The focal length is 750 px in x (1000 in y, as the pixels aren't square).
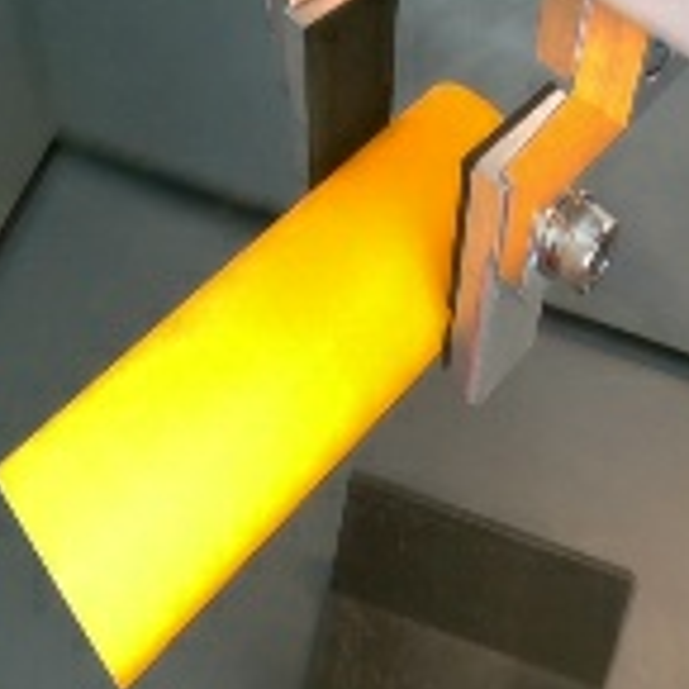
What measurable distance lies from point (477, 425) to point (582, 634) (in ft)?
0.31

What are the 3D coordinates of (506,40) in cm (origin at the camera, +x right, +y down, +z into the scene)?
(8.1, -11.4, 38.2)

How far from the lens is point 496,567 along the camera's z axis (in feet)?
0.98

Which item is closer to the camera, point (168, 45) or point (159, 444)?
point (159, 444)

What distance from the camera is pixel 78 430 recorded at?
0.12 m

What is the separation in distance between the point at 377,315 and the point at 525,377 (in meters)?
0.26

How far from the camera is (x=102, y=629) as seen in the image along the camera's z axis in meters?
0.11

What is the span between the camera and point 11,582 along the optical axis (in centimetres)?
30.9

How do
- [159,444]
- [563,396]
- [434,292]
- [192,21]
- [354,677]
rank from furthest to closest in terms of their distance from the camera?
[192,21], [563,396], [354,677], [434,292], [159,444]

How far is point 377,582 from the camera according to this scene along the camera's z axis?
0.31 meters

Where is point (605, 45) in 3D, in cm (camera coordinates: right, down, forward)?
(3.6, -3.1, 10.4)

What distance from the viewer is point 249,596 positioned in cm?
31.4

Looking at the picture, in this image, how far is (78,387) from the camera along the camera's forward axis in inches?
14.03

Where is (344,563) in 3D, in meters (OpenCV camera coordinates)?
(0.000, 0.069, 0.308)

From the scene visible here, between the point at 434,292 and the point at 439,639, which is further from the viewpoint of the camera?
the point at 439,639

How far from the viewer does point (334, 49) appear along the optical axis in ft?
0.45

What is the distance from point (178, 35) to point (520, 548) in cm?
26.7

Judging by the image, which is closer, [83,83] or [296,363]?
[296,363]

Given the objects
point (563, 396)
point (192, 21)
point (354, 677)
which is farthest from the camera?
point (192, 21)

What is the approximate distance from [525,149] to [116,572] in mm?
76

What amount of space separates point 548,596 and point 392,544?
0.216 ft

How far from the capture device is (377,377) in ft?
0.43

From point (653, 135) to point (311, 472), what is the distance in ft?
1.02
